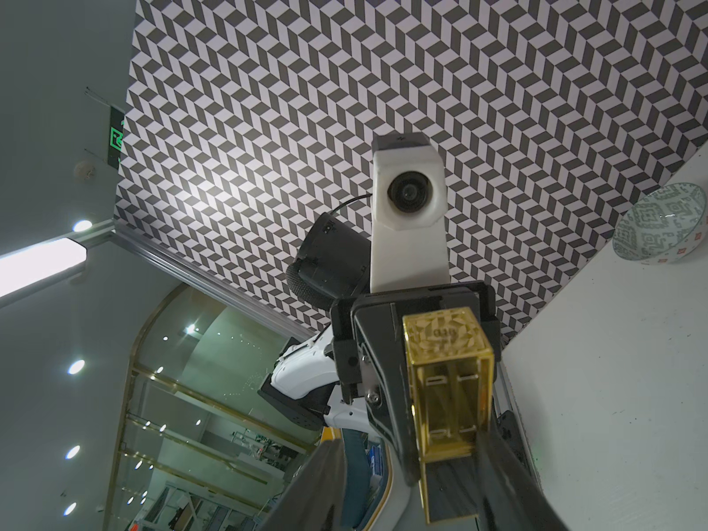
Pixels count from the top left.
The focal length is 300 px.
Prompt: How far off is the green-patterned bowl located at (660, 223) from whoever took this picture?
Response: Somewhere near 374 mm.

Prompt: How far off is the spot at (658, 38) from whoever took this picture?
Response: Somewhere near 406 mm.

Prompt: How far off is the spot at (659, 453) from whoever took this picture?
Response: Somewhere near 277 mm.

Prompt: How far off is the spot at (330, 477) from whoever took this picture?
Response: Somewhere near 77 mm.

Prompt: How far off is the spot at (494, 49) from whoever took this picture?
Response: Somewhere near 458 mm.

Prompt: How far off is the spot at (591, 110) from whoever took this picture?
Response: Somewhere near 459 mm.

